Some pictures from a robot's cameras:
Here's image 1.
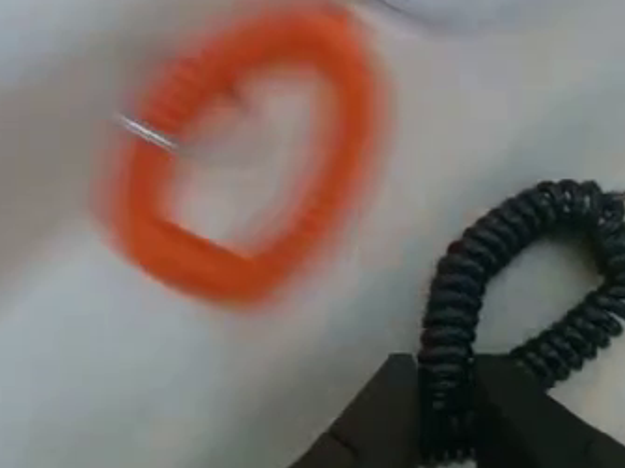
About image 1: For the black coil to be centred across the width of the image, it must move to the left.
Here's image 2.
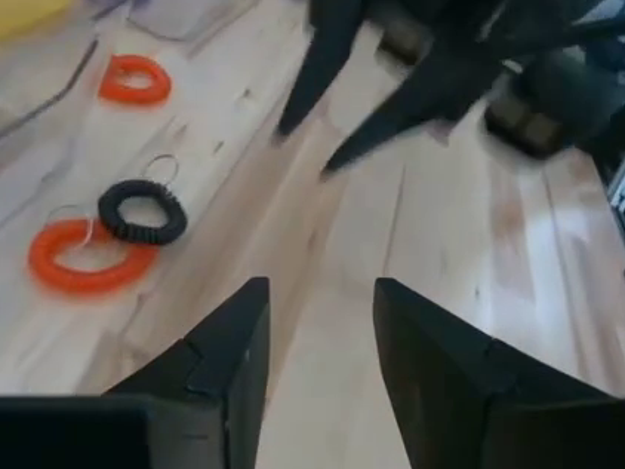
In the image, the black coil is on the left.
